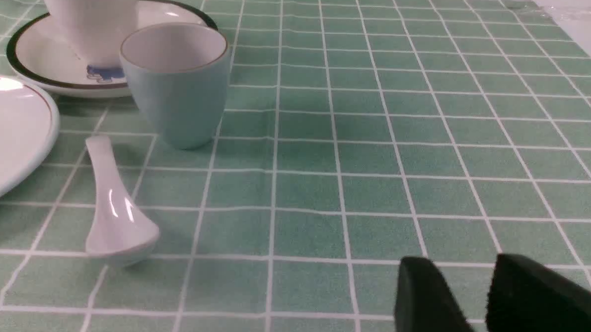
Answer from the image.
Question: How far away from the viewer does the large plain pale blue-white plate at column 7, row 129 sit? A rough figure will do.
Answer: 34 centimetres

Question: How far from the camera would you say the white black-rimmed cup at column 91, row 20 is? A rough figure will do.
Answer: 38 centimetres

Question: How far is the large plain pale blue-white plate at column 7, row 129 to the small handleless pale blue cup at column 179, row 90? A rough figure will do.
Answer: 15 centimetres

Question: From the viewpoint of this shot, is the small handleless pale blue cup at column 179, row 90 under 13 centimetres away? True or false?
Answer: False

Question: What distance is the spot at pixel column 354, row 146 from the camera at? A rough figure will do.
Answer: 36 centimetres

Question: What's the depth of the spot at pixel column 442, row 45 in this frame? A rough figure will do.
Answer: 50 centimetres

